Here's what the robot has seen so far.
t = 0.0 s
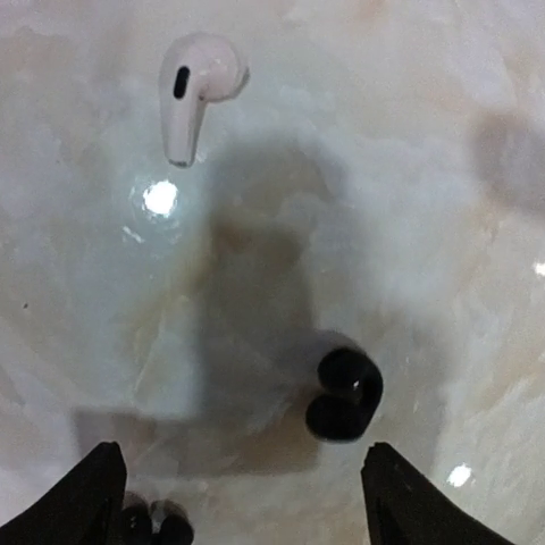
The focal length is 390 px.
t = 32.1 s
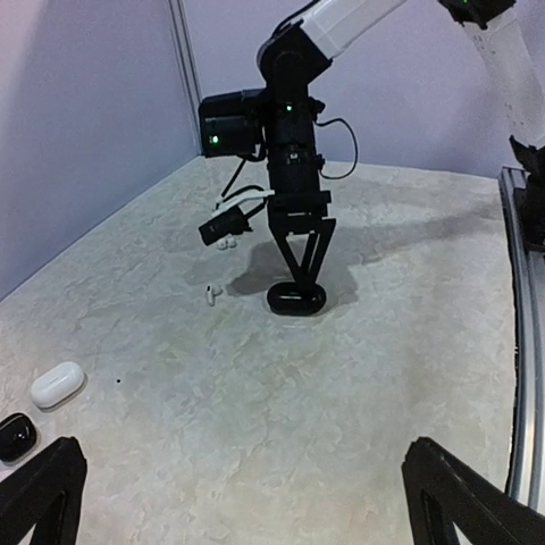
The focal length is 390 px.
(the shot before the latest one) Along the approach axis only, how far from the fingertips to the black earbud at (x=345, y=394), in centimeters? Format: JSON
{"answer_cm": 1.5}
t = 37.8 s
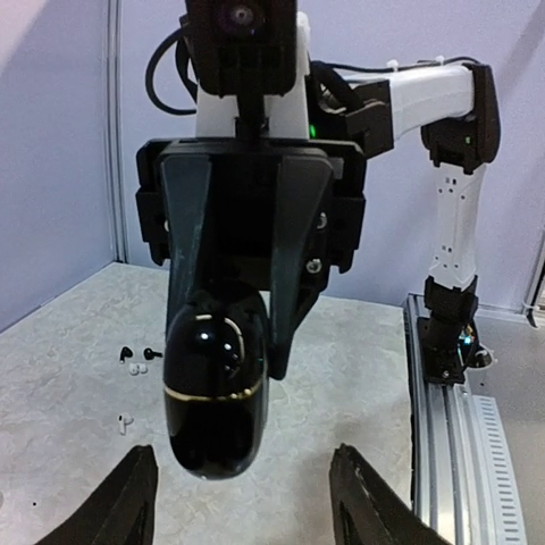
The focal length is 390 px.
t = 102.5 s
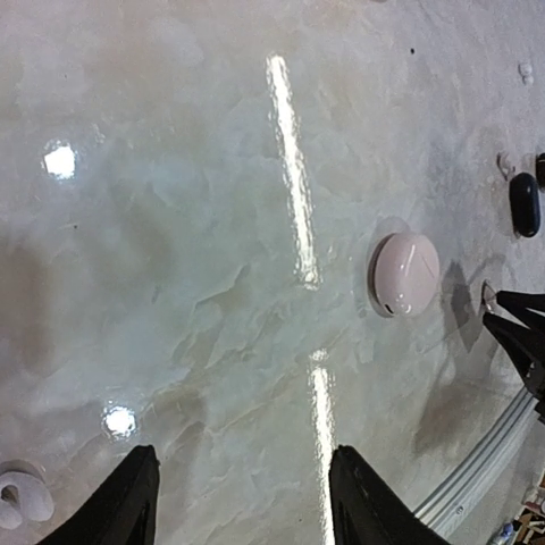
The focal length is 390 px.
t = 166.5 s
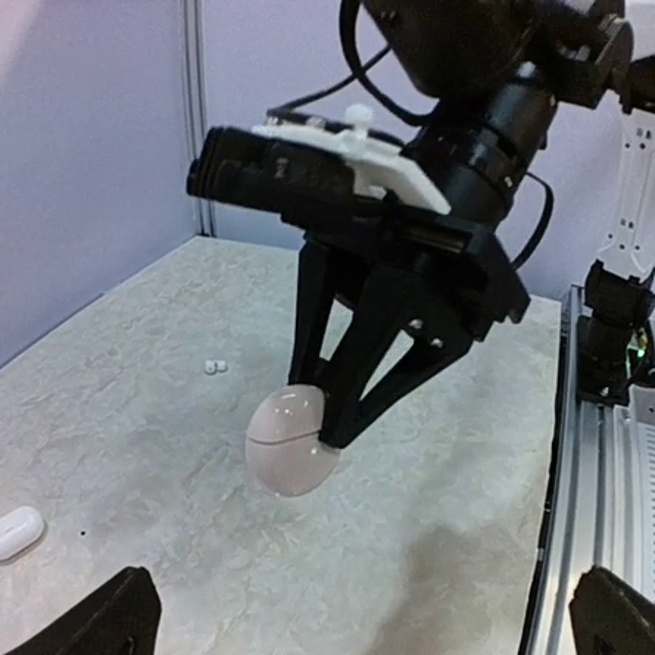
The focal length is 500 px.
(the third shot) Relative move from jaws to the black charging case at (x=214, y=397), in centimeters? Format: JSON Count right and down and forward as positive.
{"right_cm": -0.6, "down_cm": -3.3, "forward_cm": -0.7}
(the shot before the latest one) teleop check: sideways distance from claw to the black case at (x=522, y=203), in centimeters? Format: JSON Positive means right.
{"right_cm": 27.0}
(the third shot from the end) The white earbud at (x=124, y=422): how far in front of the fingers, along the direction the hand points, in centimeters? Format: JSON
{"answer_cm": 26.3}
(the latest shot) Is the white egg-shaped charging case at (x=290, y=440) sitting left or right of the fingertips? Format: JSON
{"answer": "left"}
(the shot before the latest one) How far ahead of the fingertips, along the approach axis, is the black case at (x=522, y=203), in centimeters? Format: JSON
{"answer_cm": 24.0}
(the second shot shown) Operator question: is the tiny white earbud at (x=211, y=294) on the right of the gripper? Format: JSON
{"answer": false}
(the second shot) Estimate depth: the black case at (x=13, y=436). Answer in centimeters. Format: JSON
{"answer_cm": 31.2}
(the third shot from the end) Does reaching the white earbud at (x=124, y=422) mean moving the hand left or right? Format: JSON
{"answer": "left"}
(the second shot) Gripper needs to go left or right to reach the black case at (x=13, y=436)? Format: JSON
{"answer": "left"}
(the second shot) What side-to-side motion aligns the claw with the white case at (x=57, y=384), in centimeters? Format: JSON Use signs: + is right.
{"right_cm": -19.6}
